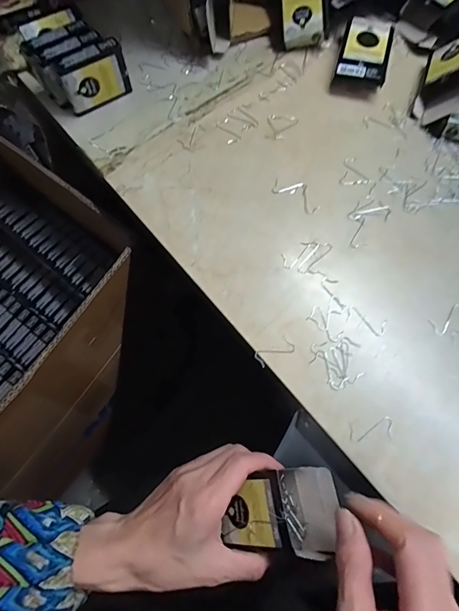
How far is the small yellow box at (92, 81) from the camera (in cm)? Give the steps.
Opposite edges: (61, 89), (124, 59)
True size ≈ 7.6 cm
Size in the image = √((124 - 61)² + (89 - 59)²) = 70 px
Focal length ≈ 390 px
Distance = focal length × true size / size in the image = 390 × 7.6 / 70 = 42.3 cm
